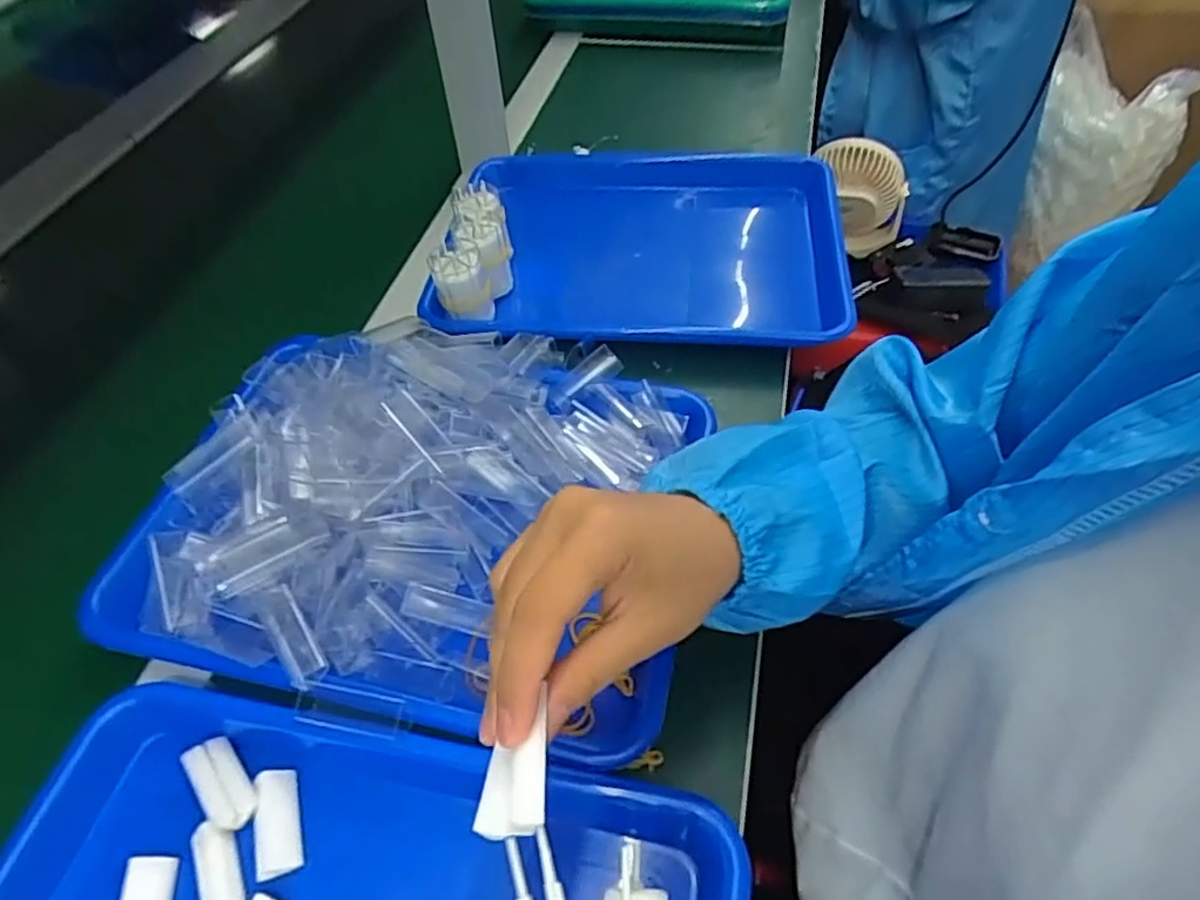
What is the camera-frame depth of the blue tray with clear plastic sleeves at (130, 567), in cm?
43.7
